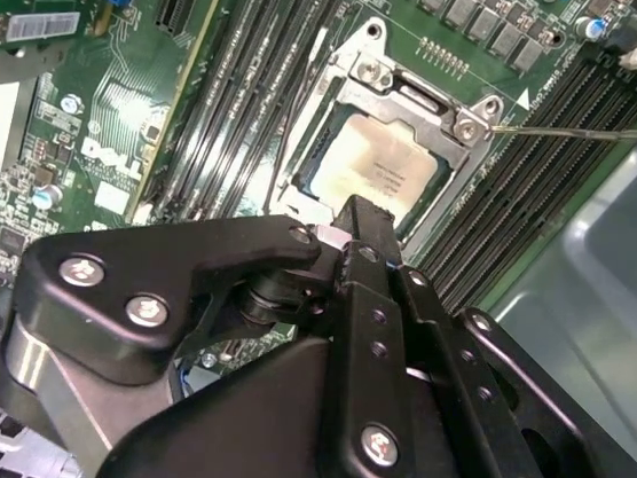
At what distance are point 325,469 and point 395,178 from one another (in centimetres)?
14.8

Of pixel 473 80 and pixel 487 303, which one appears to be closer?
pixel 473 80

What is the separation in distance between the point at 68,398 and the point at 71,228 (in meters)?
0.17

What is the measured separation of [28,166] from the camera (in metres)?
0.20

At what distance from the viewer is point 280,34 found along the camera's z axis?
0.572 ft

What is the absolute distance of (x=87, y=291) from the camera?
0.07 m

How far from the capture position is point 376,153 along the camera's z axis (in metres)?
0.19

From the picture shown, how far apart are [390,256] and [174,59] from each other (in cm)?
11.9

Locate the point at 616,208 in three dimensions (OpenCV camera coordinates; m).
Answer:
(0.130, -0.013, 0.192)

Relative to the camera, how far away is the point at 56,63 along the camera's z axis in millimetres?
158

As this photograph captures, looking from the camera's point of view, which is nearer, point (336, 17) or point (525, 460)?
point (525, 460)

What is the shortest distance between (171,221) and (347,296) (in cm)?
12.8

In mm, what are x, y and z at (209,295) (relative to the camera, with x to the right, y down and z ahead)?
(-23, 12, 95)

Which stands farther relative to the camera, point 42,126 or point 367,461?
point 42,126

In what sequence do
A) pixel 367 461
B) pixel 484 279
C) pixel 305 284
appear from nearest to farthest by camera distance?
pixel 367 461 → pixel 305 284 → pixel 484 279

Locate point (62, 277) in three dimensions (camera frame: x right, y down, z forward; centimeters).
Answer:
(-3.8, 0.6, 6.8)

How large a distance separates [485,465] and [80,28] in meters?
0.17

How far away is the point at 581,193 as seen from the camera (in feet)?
0.66

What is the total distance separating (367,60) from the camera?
17.5 cm

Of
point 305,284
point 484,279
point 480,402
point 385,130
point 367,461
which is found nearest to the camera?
point 367,461

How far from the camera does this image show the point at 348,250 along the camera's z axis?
12.1cm

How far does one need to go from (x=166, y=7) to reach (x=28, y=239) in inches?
5.20

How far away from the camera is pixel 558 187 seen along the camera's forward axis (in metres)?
0.20
